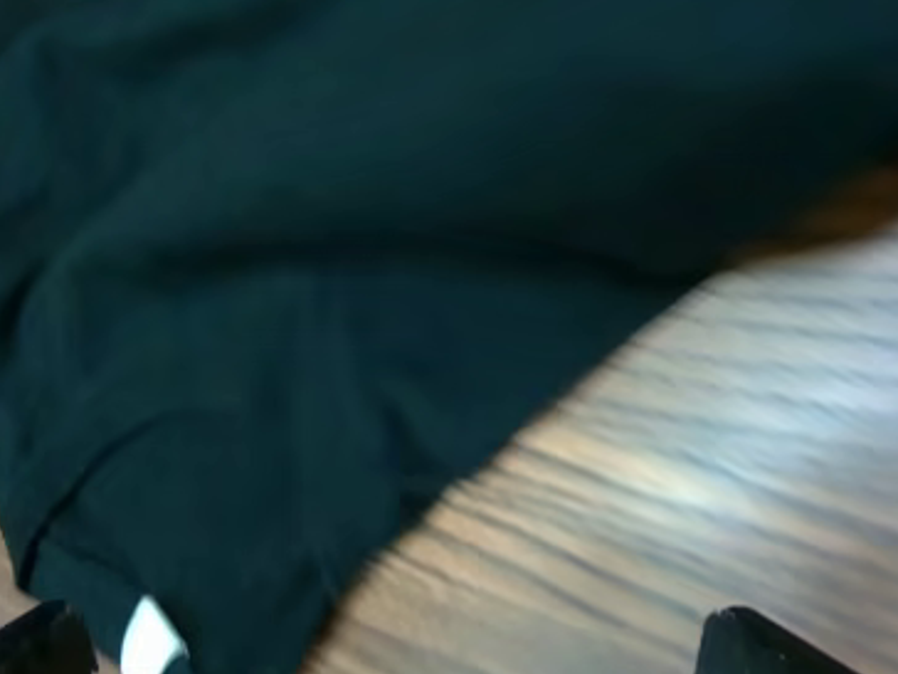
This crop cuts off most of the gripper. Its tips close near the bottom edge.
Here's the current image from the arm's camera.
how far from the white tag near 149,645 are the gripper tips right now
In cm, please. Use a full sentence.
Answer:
From the end effector fingertips to the white tag near 149,645 it is 17 cm.
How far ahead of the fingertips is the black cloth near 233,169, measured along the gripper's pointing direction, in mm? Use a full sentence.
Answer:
The approach depth from the fingertips to the black cloth near 233,169 is about 169 mm.
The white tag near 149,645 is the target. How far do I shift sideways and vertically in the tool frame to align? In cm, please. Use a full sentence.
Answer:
The in-plane displacement from the gripper axis to the white tag near 149,645 amounts to 7 cm left and 11 cm down.
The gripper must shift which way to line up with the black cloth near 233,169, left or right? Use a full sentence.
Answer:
To reach the black cloth near 233,169, the hand has to go left.
